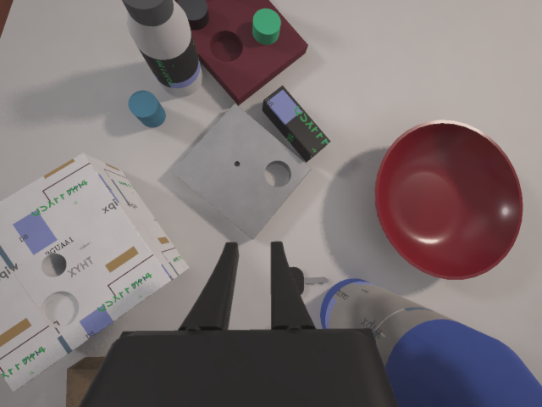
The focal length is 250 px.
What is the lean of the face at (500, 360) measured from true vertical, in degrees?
30°
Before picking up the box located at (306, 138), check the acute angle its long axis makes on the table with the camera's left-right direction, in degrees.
49°
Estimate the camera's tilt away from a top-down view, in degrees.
8°
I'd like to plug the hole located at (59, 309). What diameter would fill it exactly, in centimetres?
2 cm
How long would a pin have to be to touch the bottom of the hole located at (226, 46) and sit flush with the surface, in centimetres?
1 cm
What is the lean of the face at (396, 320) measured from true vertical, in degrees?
0°
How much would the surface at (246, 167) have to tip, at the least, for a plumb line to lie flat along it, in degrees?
90°
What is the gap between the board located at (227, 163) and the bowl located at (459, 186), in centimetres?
6 cm
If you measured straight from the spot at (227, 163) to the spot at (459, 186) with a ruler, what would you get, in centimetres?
24 cm
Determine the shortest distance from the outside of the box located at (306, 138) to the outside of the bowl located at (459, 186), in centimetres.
5 cm
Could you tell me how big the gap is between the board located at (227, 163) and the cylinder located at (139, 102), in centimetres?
4 cm
